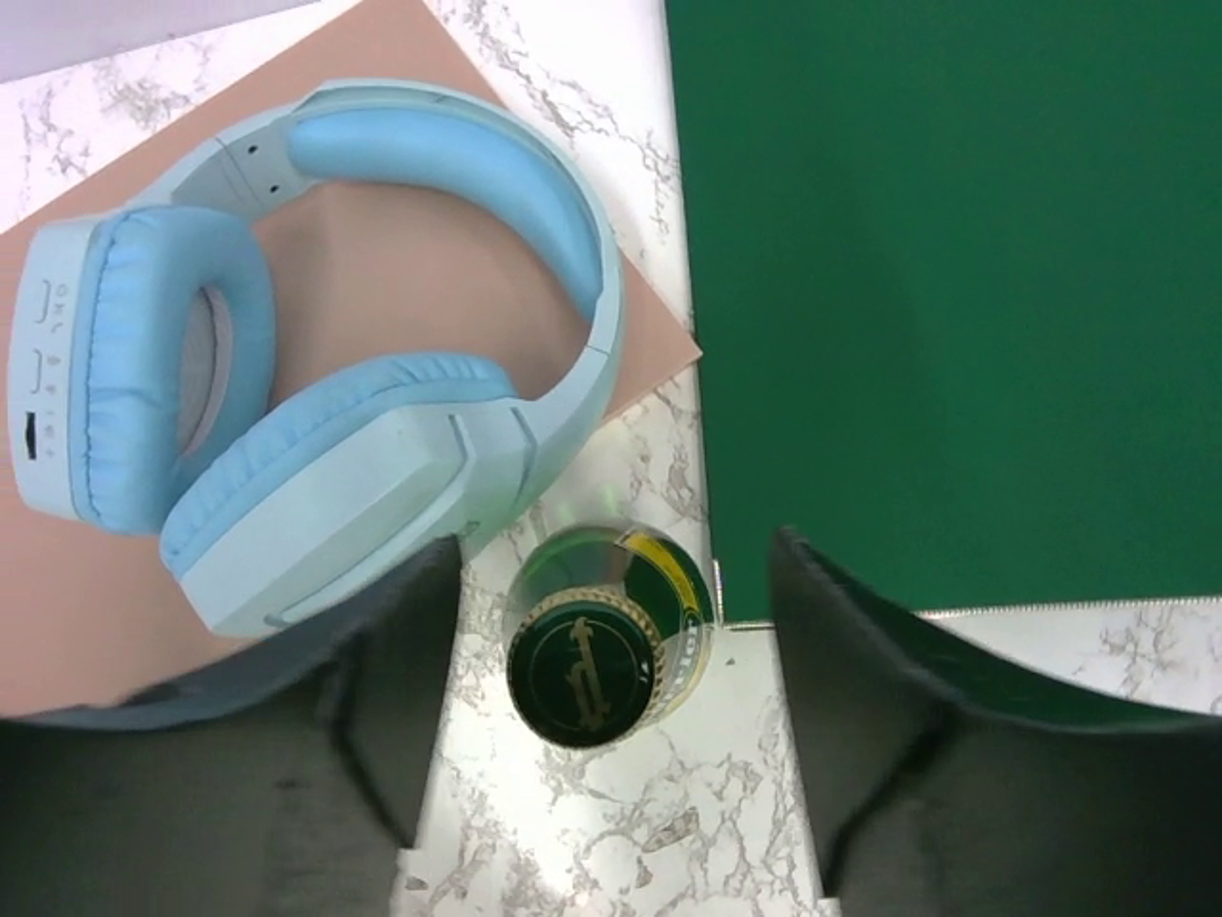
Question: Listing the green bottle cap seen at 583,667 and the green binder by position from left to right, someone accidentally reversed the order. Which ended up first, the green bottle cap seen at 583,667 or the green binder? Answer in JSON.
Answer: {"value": "the green binder"}

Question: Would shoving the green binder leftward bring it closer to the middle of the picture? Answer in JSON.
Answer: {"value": "yes"}

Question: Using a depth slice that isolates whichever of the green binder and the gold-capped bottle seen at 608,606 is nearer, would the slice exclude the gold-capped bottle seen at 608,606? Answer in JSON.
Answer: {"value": "no"}

